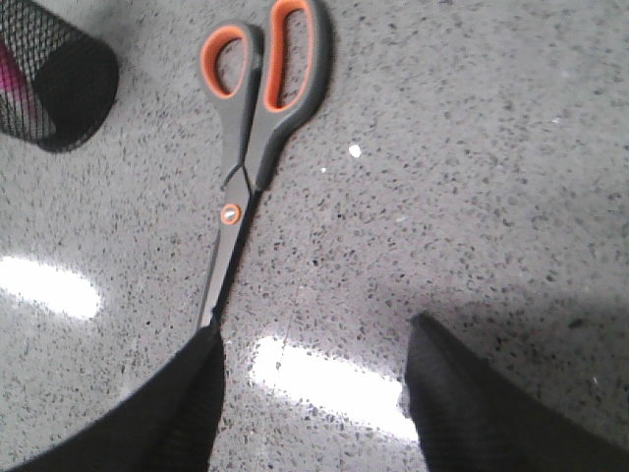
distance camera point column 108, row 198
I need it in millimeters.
It's roughly 286 mm from the lens.
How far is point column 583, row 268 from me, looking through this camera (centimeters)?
About 17.6 cm.
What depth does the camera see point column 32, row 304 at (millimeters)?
293 mm, roughly.
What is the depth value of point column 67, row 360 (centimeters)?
That's 27.1 cm.
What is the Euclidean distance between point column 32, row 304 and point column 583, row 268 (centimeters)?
Looks like 29.4 cm.
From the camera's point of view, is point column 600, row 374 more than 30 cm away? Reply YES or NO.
NO
